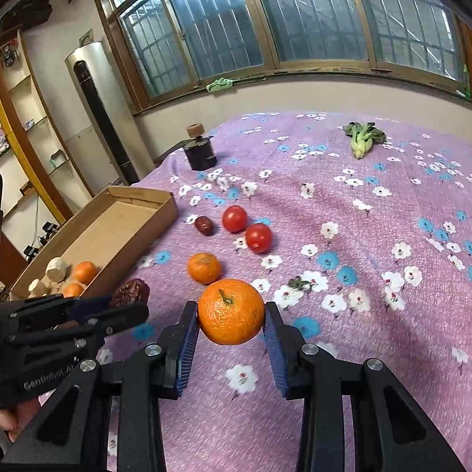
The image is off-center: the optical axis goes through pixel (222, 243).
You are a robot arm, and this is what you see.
[request] Write the position of the wrinkled red date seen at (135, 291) relative to the camera as x, y, z, in mm, using the axes x right, y down, z forward.
[reply] (-75, 33, 167)
[request] What would the coordinates of the tangerine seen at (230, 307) be in the camera's reference frame (x right, y down, z forward), in mm?
[reply] (1, 30, 112)
